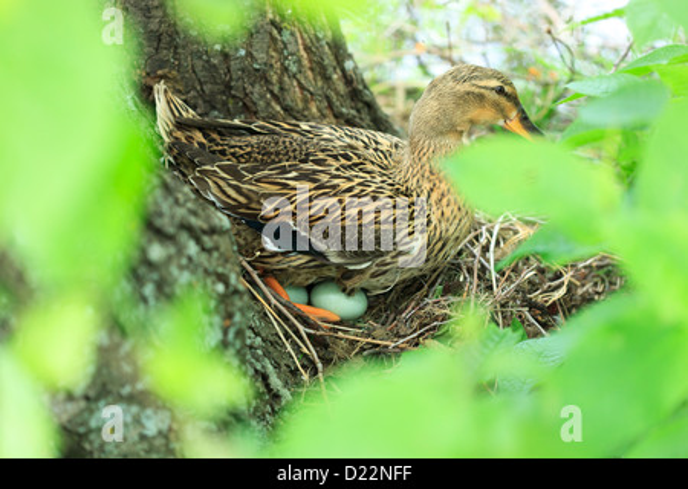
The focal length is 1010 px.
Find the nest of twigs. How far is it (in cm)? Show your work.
Position in the image: (450, 292)
Endpoints: (282, 335), (615, 265)
Size in the image = sqrt((615 - 282)^2 + (335 - 265)^2) = 340 px
Real size ≈ 34.0 cm
Depth = focal length * real size / size in the image = 1010 * 34.0 / 340 = 101.0 cm
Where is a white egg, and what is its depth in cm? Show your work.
Position in the image: (340, 300)
Endpoints: (311, 291), (366, 309)
Size in the image = sqrt((366 - 311)^2 + (309 - 291)^2) = 58 px
Real size ≈ 5.8 cm
Depth = focal length * real size / size in the image = 1010 * 5.8 / 58 = 101.0 cm
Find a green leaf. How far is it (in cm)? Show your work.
Position in the image: (537, 185)
Endpoints: (450, 159), (616, 208)
Size in the image = sqrt((616 - 450)^2 + (208 - 159)^2) = 173 px
Real size ≈ 8.8 cm
Depth = focal length * real size / size in the image = 1010 * 8.8 / 173 = 51.4 cm
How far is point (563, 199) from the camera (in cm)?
51.0
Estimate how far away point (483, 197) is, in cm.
50.7
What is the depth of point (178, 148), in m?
0.98
